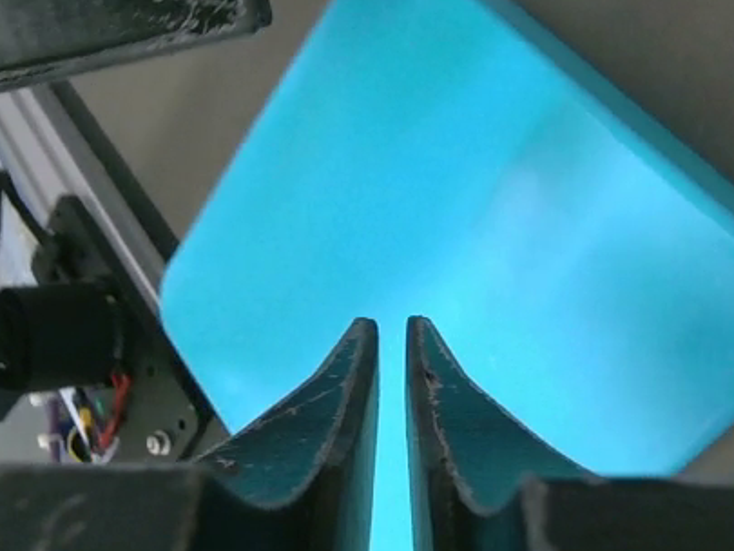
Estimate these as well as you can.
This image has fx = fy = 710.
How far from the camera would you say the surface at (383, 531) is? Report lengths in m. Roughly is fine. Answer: Around 0.23 metres.
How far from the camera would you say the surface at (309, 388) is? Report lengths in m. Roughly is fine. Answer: Around 0.10 metres.
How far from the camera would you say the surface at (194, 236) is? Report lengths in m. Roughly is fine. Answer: Around 0.29 metres.
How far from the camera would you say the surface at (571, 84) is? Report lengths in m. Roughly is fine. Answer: Around 0.19 metres.
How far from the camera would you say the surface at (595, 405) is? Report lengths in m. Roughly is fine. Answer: Around 0.19 metres.
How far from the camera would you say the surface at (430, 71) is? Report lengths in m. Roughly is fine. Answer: Around 0.22 metres.
